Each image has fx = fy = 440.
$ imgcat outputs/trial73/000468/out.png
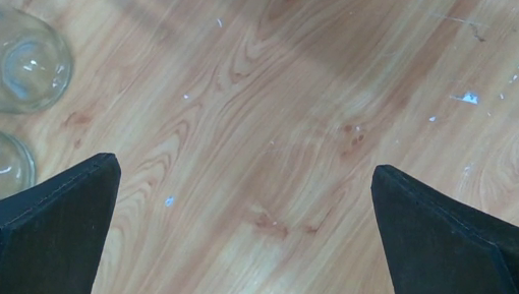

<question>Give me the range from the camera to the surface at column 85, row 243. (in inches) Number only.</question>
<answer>4.8</answer>
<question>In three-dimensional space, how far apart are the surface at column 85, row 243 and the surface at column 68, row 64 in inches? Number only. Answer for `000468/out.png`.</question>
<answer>11.3</answer>
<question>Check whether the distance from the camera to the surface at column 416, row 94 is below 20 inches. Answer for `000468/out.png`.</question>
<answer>yes</answer>
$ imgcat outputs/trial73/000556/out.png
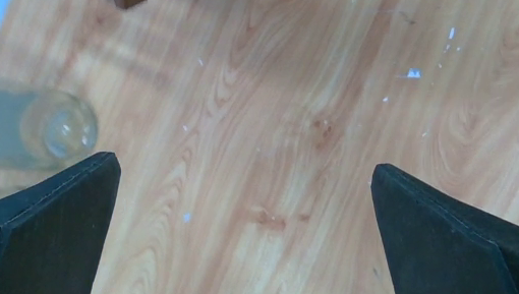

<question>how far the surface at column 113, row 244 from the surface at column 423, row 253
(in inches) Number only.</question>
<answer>15.1</answer>
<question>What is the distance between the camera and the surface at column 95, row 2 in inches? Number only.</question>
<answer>18.5</answer>
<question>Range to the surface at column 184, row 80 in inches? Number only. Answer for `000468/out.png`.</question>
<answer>13.7</answer>
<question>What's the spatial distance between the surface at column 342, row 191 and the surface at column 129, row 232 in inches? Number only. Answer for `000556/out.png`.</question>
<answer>8.3</answer>
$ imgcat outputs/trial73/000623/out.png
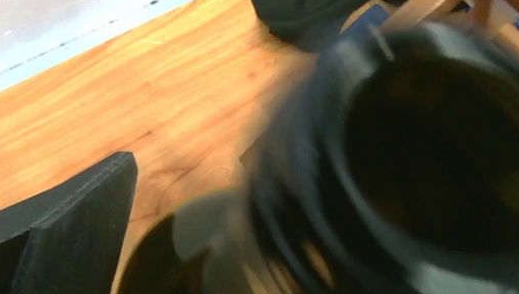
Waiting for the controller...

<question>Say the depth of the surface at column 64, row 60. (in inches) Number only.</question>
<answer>14.5</answer>
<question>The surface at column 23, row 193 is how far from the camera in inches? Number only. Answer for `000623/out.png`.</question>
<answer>12.1</answer>
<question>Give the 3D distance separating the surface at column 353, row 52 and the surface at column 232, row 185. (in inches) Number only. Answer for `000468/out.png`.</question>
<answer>5.3</answer>
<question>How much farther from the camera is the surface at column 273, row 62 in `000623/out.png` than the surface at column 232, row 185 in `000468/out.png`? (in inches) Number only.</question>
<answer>2.1</answer>
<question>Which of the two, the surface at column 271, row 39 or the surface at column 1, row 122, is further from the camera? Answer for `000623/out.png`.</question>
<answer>surface at column 271, row 39</answer>
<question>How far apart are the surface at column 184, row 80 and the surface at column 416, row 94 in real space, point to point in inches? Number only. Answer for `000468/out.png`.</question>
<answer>6.9</answer>
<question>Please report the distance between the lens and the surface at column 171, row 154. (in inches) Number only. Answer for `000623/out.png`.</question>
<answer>13.3</answer>
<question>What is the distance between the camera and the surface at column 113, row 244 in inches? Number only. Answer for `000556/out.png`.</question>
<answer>17.2</answer>
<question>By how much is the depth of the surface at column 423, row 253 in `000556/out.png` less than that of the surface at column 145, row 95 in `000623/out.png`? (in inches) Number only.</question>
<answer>9.8</answer>
